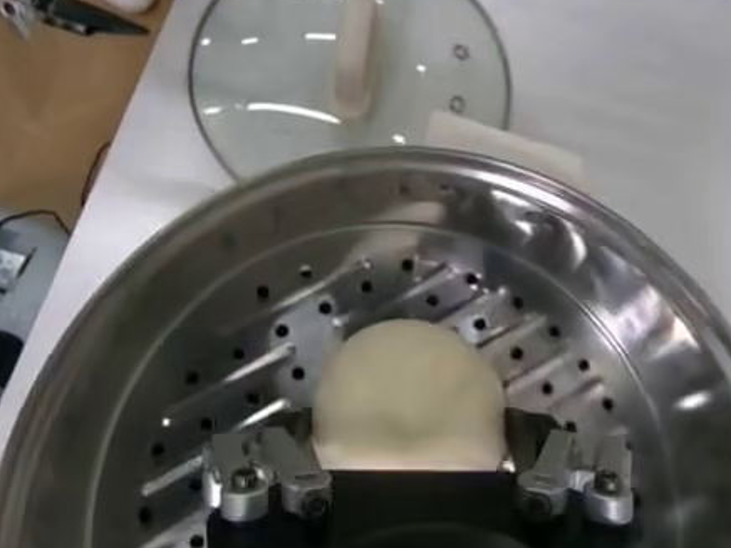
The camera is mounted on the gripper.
### Relative to the camera, is pixel (161, 193) farther off than pixel (540, 473)?
(A) No
(B) Yes
(B)

### Say whether pixel (451, 248) sits closer to the lens than pixel (332, 101) does.
(A) Yes
(B) No
(A)

### What distance separates pixel (715, 19) from the camera?
(A) 545 mm
(B) 1749 mm
(C) 3134 mm
(D) 976 mm
(A)

### Work out how far pixel (483, 275) is from the camera's viewpoint.
(A) 809 mm
(B) 483 mm
(C) 288 mm
(D) 172 mm
(C)

### Work out how far pixel (550, 248) is from pixel (161, 193).
(A) 323 mm
(B) 37 mm
(C) 76 mm
(D) 157 mm
(A)

### At what distance from the camera does pixel (550, 248) appear?
(A) 260 mm
(B) 160 mm
(A)

### How far from pixel (483, 275) is pixel (715, 19)?
(A) 464 mm
(B) 846 mm
(A)

